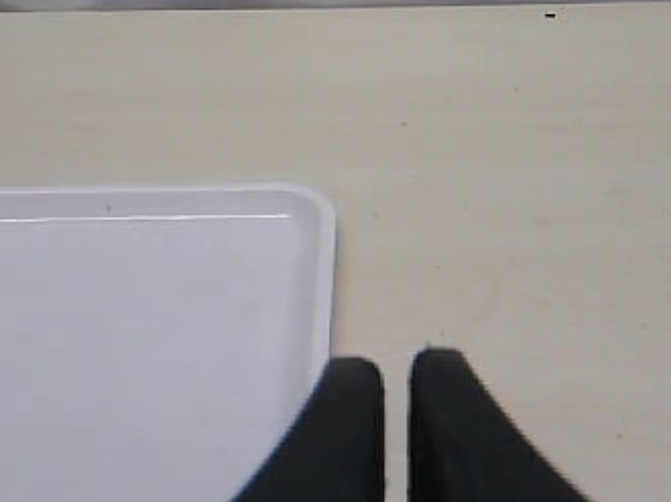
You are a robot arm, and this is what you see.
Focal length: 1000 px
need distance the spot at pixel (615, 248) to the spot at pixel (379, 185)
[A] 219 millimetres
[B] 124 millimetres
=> B
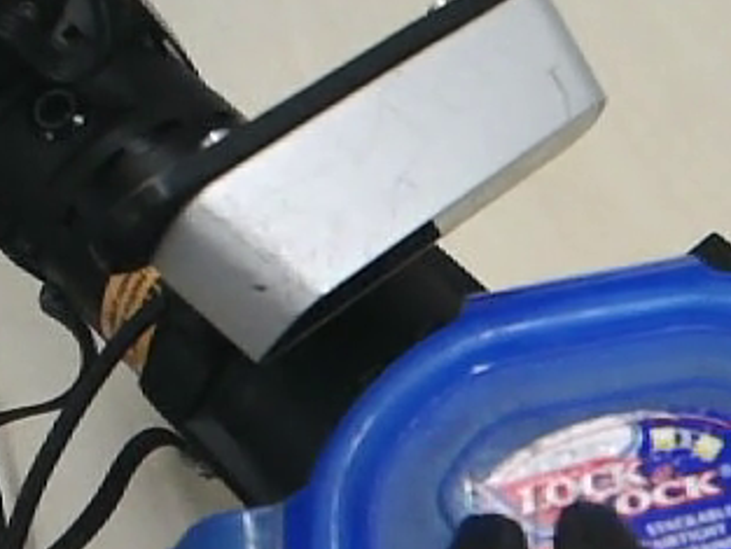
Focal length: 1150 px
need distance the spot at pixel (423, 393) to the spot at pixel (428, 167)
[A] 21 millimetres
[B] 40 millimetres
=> B
